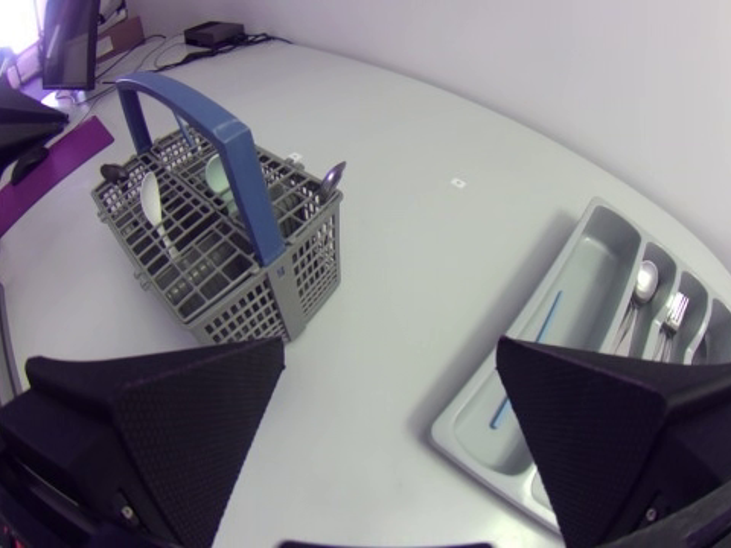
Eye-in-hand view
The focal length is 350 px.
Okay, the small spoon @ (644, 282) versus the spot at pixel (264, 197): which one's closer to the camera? spot at pixel (264, 197)
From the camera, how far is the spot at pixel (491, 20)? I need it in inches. 18.7
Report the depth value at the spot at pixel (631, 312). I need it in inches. 12.5
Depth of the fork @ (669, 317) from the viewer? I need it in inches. 12.0
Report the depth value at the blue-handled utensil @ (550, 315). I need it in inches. 12.8
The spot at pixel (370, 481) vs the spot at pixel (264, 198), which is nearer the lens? spot at pixel (264, 198)
